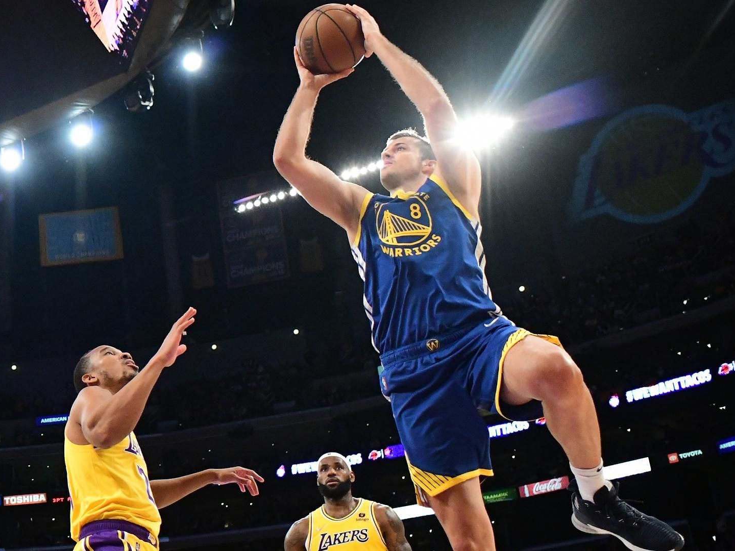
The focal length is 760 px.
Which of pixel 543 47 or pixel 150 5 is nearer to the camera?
pixel 150 5

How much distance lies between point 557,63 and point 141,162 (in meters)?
14.2

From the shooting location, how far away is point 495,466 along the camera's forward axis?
23.9m

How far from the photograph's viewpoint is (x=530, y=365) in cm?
281

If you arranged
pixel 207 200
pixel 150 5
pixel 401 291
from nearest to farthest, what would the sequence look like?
pixel 401 291 < pixel 150 5 < pixel 207 200

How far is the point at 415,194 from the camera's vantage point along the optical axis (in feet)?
11.7

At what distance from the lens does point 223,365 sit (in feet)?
92.6

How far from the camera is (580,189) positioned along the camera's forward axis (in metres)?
24.2

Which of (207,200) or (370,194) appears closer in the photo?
(370,194)

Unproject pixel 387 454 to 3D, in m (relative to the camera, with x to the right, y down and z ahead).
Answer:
(0.58, 5.33, 22.76)

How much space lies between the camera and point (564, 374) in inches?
109

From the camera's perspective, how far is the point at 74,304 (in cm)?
2754

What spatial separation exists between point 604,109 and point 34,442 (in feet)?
68.9

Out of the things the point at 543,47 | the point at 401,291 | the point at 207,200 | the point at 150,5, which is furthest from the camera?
the point at 207,200

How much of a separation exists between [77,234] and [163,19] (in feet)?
45.7

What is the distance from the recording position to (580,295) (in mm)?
22868

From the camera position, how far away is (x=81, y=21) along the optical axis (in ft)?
36.2

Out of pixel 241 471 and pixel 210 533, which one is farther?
pixel 210 533

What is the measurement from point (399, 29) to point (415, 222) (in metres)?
17.9

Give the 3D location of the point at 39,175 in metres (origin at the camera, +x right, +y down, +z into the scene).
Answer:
(-11.40, -3.46, 26.19)

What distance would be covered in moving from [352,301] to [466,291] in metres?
24.0

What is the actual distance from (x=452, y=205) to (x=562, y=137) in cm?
2197

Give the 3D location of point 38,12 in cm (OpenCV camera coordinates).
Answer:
(-498, -398, 1142)
